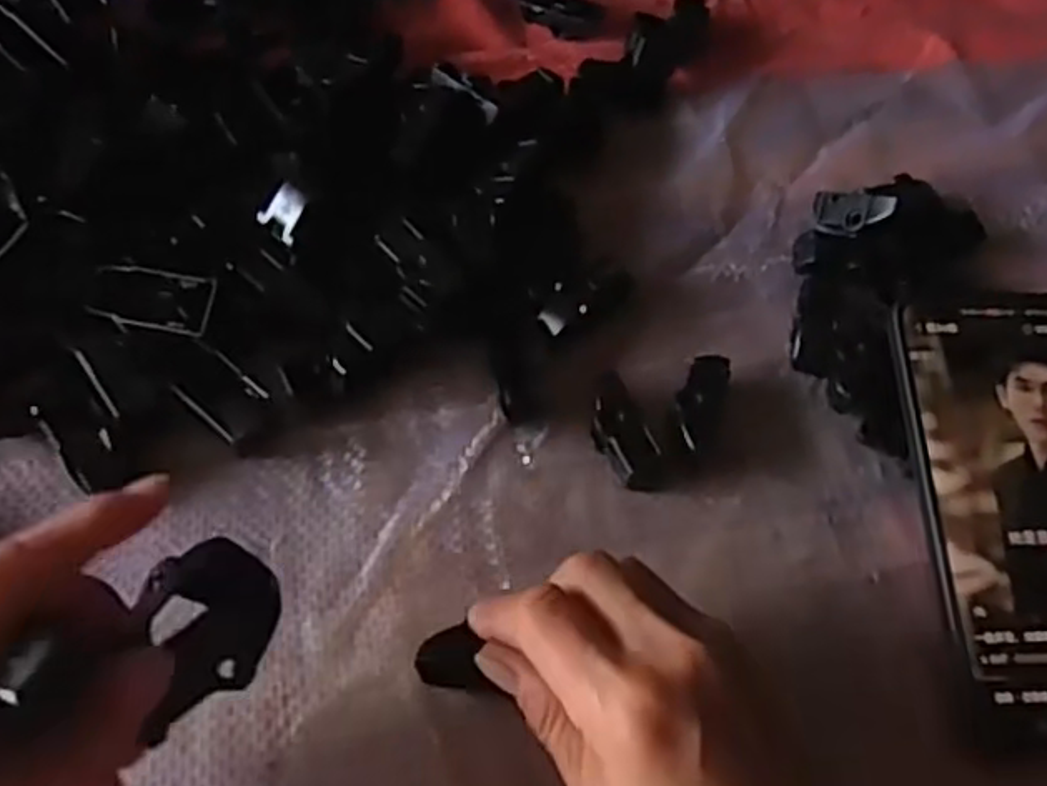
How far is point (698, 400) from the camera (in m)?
0.373
